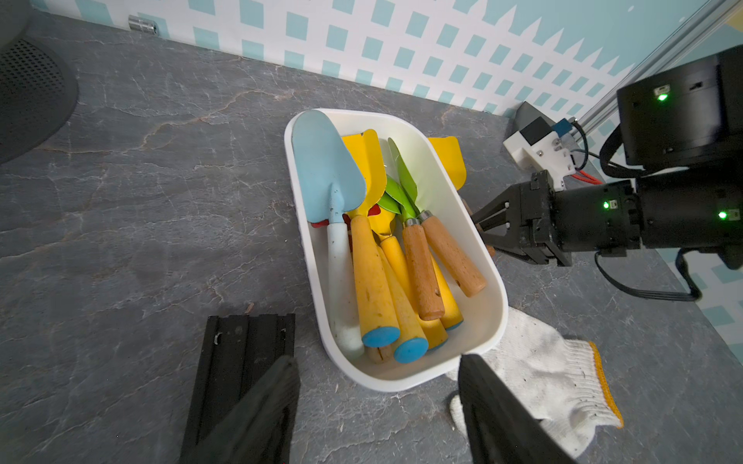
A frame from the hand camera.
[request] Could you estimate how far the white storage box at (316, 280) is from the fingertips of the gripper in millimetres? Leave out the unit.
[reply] 89
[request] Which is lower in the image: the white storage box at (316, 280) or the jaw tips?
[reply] the jaw tips
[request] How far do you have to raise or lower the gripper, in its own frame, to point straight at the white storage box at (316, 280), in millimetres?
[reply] down 22
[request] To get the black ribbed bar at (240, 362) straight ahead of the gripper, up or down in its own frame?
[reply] down
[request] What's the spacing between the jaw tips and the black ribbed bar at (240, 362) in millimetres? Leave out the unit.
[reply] 125
